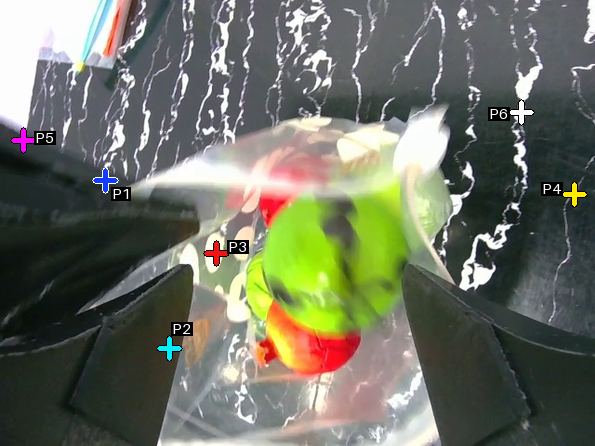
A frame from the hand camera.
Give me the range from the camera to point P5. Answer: The depth of point P5 is 10.6cm.
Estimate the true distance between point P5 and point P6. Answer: Straight-line distance, point P5 to point P6: 32.1cm.
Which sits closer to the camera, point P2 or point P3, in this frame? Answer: Measured from the camera, the closer of point P2 and point P3 is point P2.
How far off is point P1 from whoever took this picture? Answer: The depth at point P1 is 12.4cm.
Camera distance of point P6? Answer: Point P6 sits 28.7cm from the camera.
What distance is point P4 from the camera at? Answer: The estimated depth of point P4 from the camera is 26.8cm.
